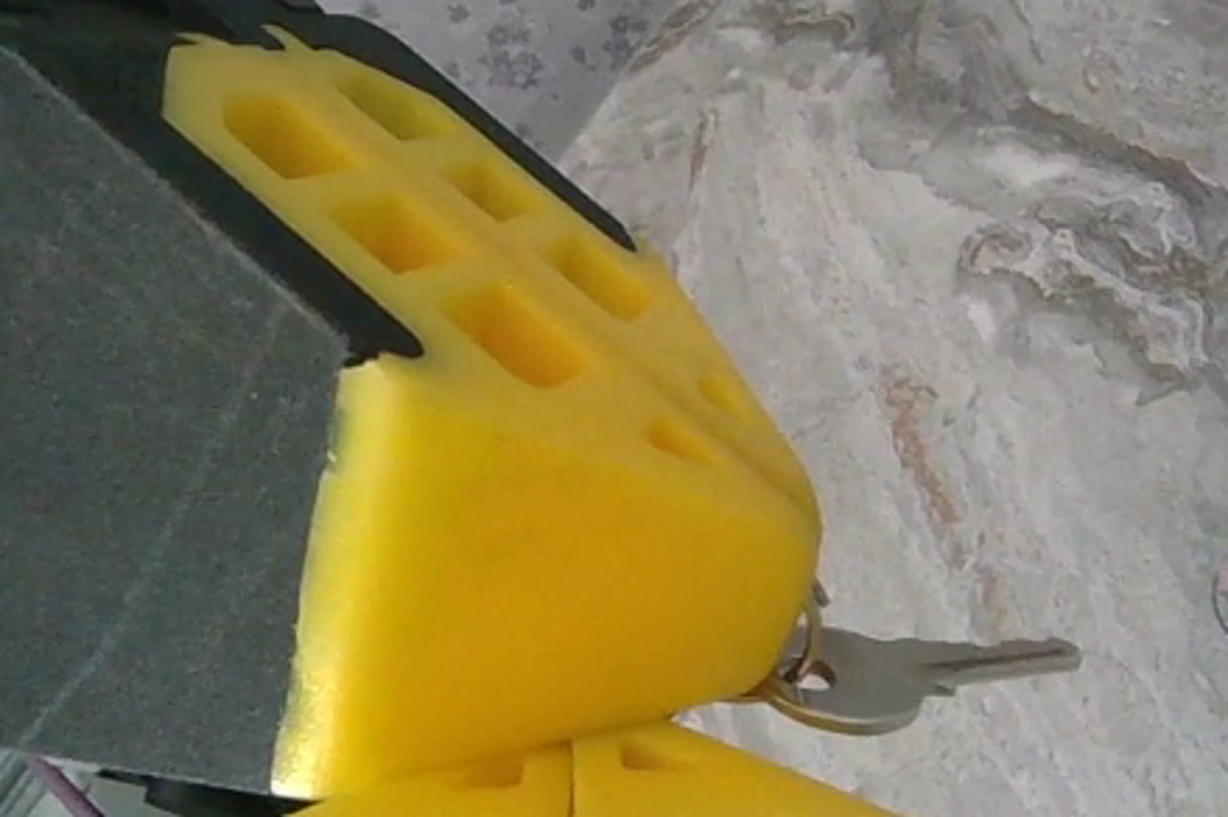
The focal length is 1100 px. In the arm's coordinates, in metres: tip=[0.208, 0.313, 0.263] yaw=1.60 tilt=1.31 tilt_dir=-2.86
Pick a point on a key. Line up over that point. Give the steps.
Key: at (846, 684)
Going straight down, the gripper lands at: (572, 761)
Gap right in the image ≈ 0.021 m
Gap up in the image ≈ 0.003 m
Image right, in the arm's axes = (cos(yaw), sin(yaw)) = (cos(1.60), sin(1.60)) = (-0.029, 1.000)
Image up, in the arm's axes = (-sin(yaw), cos(yaw)) = (-1.000, -0.029)
Move = gap right · image right + gap up · image up = 0.021 · (-0.029, 1.000) + 0.003 · (-1.000, -0.029) = (-0.004, 0.021) m
Target = tip + move = (0.208, 0.313) + (-0.004, 0.021) = (0.204, 0.334) m
Distance to move = √((-0.004)² + 0.021²) = 0.021 m
Lined up to begin with (within 0.02 m)? 0.021 ≥ 0.02, so no
